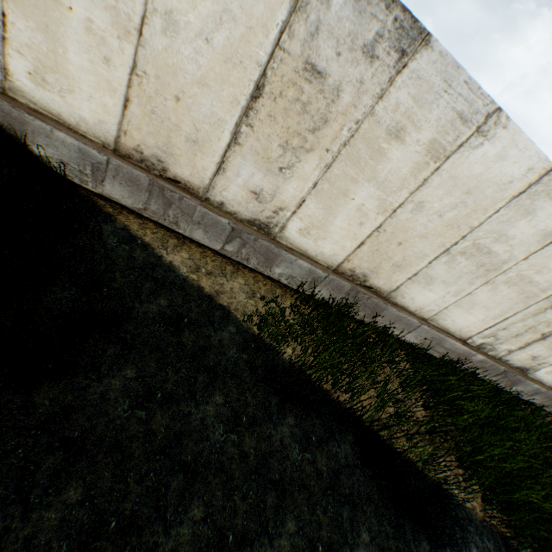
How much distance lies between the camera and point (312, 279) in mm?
4945

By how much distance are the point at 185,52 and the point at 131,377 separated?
11.3ft

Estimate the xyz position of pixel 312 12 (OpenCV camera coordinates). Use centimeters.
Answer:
(36, -256, 268)

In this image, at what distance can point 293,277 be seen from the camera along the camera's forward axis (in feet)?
16.1

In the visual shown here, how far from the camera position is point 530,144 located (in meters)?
3.39

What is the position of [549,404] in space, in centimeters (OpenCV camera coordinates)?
(768, 359, 774)

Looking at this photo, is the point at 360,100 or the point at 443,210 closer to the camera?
the point at 360,100

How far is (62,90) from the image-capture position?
3.18m

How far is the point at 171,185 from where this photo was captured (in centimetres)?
390

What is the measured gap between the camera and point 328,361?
429cm

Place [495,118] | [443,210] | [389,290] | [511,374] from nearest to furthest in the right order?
[495,118], [443,210], [389,290], [511,374]

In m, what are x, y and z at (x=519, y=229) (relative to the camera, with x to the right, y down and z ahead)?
(3.69, -0.70, 4.18)

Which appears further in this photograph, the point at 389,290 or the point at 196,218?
the point at 389,290

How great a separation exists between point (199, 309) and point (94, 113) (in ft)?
8.94

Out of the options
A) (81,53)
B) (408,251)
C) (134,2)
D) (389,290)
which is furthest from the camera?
(389,290)

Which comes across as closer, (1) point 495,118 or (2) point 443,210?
(1) point 495,118

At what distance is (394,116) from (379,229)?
1.55 meters

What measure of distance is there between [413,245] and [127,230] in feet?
14.5

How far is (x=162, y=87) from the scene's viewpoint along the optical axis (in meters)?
3.13

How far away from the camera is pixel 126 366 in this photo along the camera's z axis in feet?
9.43

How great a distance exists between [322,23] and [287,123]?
37.2 inches

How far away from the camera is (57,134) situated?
11.4ft

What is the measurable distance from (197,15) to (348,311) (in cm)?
478
